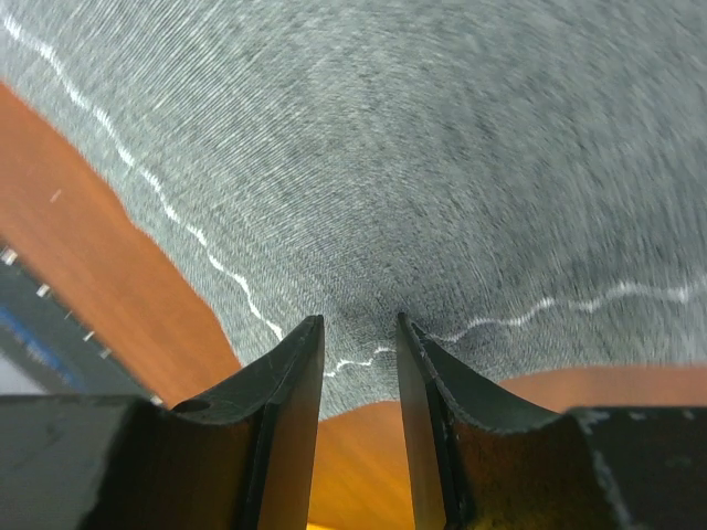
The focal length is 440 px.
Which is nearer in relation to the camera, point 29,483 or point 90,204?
point 29,483

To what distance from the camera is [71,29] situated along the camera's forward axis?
129mm

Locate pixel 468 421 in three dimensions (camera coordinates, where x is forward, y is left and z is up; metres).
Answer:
(0.063, -0.015, -0.022)

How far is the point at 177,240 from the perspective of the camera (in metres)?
0.170

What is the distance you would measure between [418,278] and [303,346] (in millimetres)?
47

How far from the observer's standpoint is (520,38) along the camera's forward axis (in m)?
0.091

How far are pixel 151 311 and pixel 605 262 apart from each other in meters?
0.193

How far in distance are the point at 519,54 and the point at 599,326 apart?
3.14 inches

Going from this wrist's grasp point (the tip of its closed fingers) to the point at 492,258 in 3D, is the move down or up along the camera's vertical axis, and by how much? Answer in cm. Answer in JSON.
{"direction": "up", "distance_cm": 2.2}

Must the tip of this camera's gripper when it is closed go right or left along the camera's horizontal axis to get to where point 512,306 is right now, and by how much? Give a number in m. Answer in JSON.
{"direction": "right", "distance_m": 0.047}

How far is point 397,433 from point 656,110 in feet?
0.521

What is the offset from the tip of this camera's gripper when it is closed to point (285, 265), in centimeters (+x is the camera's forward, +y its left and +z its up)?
(0.8, 2.6, 2.0)

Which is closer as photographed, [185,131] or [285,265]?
[185,131]

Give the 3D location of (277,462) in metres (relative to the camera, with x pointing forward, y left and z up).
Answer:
(0.073, 0.014, -0.032)

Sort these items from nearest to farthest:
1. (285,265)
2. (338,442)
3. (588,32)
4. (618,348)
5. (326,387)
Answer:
1. (588,32)
2. (618,348)
3. (285,265)
4. (326,387)
5. (338,442)

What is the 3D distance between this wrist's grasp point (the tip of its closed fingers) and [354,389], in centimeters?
5.1

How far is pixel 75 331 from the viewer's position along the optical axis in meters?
0.249

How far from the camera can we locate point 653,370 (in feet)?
0.425

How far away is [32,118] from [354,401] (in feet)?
0.551

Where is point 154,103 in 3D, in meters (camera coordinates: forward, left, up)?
(0.134, 0.065, 0.053)

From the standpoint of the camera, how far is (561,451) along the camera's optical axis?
35 mm

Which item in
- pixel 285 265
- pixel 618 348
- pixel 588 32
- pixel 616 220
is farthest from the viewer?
pixel 285 265

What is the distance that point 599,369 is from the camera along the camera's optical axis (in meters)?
0.136

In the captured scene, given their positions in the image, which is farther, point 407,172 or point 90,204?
point 90,204

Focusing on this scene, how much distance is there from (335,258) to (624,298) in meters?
0.087

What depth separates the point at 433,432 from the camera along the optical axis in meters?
0.075

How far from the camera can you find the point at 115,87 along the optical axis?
136mm
